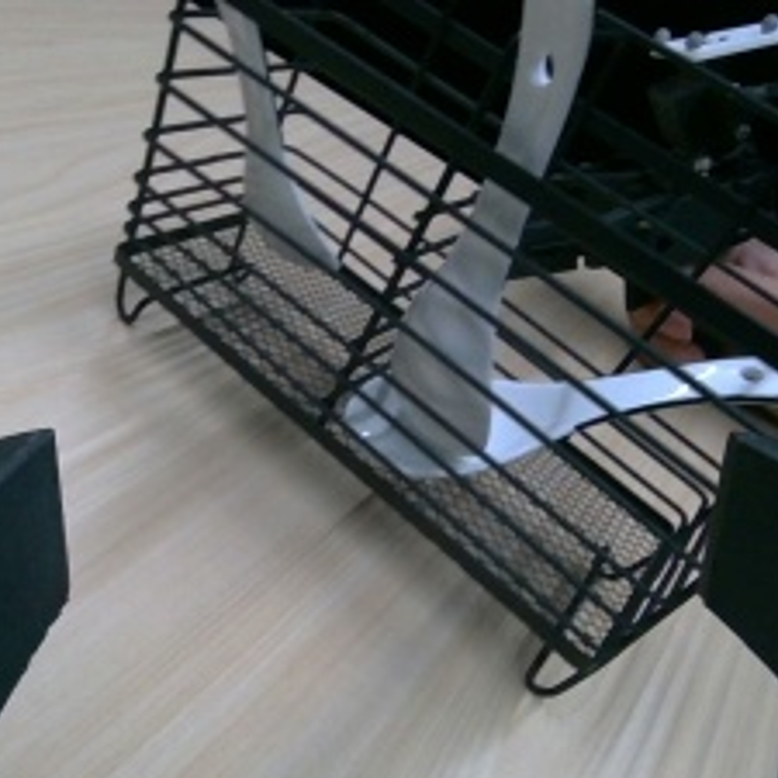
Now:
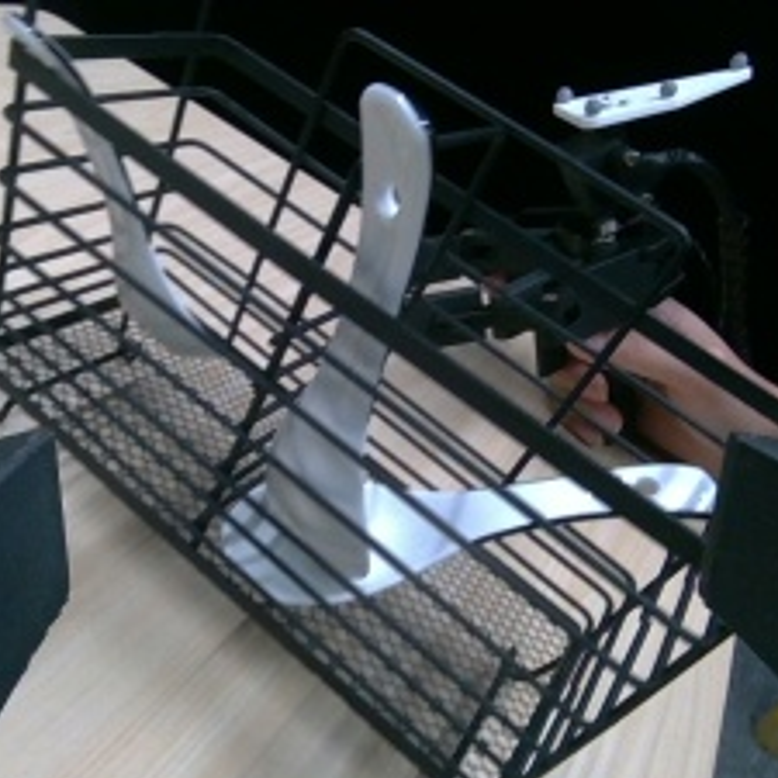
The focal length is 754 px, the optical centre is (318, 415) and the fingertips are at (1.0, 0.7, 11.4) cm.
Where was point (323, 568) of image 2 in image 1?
[449, 437]
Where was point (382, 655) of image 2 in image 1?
[505, 518]
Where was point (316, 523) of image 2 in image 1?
[449, 395]
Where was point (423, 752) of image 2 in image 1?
[535, 610]
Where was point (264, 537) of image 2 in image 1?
[395, 408]
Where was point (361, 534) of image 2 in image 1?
[495, 399]
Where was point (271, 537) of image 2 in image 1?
[401, 408]
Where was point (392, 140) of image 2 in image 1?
[559, 6]
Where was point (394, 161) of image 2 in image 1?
[557, 28]
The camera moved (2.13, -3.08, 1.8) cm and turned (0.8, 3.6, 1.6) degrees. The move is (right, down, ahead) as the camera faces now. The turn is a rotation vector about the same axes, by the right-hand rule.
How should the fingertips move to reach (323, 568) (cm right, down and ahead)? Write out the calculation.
Same point in image 1: (449, 437)
Lens distortion: small
Corrected for the turn = (449, 437) rotated by (-0.8, -3.6, -1.6) degrees = (401, 444)
Parallax in y = 444 − 568 = -124 px
Pixels from centre = 444 − 415 = 29 px
Depth = (focal length × move down − pixels from centre × move ahead) ÷ parallax = (754 × (-3.08) − 29 × 1.8) ÷ (-124) = (-2322.32 − 52.2) ÷ (-124) = -2374.52 ÷ (-124) = 19.1 cm
Right of the camera = (x − centre x) × depth ÷ focal length = (323 − 318) × 19.1 ÷ 754 = 0.1 cm
Down from the camera = (y − centre y) × depth ÷ focal length = (568 − 415) × 19.1 ÷ 754 = 3.9 cm
Offset = (right, down, depth) − fingertips = (0.1, 3.9, 19.1) − (1.0, 0.7, 11.4) = (-0.9, 3.2, 7.7) cm
Between the fingers? no
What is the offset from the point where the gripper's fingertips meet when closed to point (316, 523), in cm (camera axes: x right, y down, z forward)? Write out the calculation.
Same point in image 1: (449, 395)
Lens distortion: small
Corrected for the turn = (449, 395) rotated by (-0.8, -3.6, -1.6) degrees = (400, 403)
Parallax in y = 403 − 523 = -120 px
Pixels from centre = 403 − 415 = -12 px
Depth = (focal length × move down − pixels from centre × move ahead) ÷ parallax = (754 × (-3.08) − (-12) × 1.8) ÷ (-120) = (-2322.32 − (-21.6)) ÷ (-120) = -2300.72 ÷ (-120) = 19.2 cm
Right of the camera = (x − centre x) × depth ÷ focal length = (316 − 318) × 19.2 ÷ 754 = -0.1 cm
Down from the camera = (y − centre y) × depth ÷ focal length = (523 − 415) × 19.2 ÷ 754 = 2.8 cm
Offset = (right, down, depth) − fingertips = (-0.1, 2.8, 19.2) − (1.0, 0.7, 11.4) = (-1.1, 2.1, 7.8) cm
Between the fingers? no
